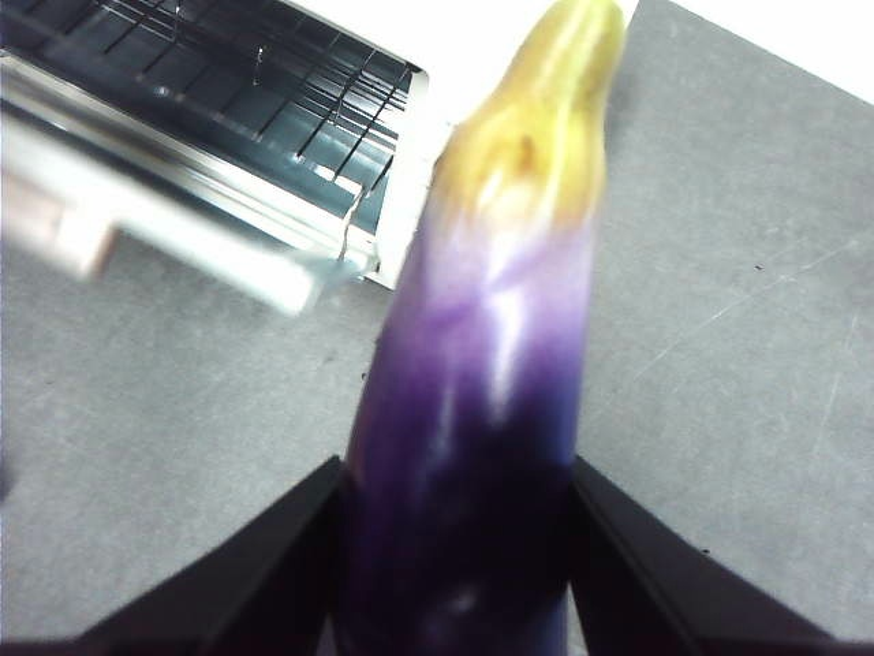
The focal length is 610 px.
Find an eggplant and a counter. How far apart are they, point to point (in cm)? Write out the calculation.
Eggplant: at (478, 412), depth: about 8.9 cm
Counter: at (738, 343), depth: about 48.8 cm
Gap in the image plane: about 22.5 cm
Depth gap = 48.8 - 8.9 = 39.9 cm
Distance = sqrt(gap in the image plane^2 + depth gap^2) = sqrt(22.5^2 + 39.9^2) = 45.8 cm
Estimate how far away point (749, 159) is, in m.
0.584
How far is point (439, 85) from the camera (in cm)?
24.7
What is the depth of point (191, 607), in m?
0.071
